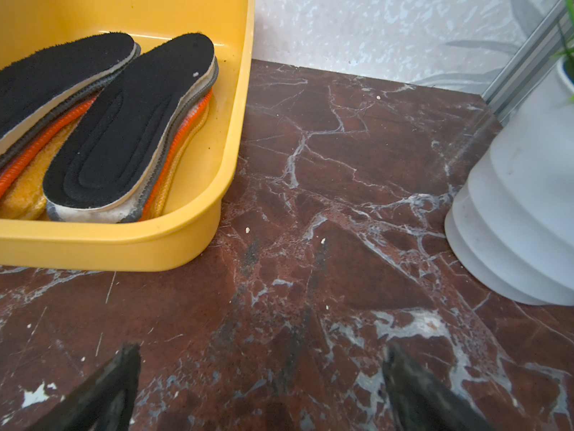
Which is at a greater distance from the camera, point [455, 36] or point [226, 278]?
Point [455, 36].
Depth of point [332, 197] from the viewer in cm? No need to be exact.
23 cm.
Could you estimate how far point [473, 158] is from the camera in cm? No need to be exact.
30 cm.
Tell me the distance from the viewpoint to point [449, 404]. Use cm. No need to be exact.
7 cm.
How far do you reckon point [464, 196] is from point [455, 36] in cm? No need to be exact.
30 cm.
What distance is point [464, 196] from the camera at in cm? No need to be exact.
21 cm.
depth of point [126, 135]
Use cm. No need to be exact.
17 cm.
Straight-line distance, point [126, 135] to point [226, 278] in cm? No need to be exact.
13 cm.
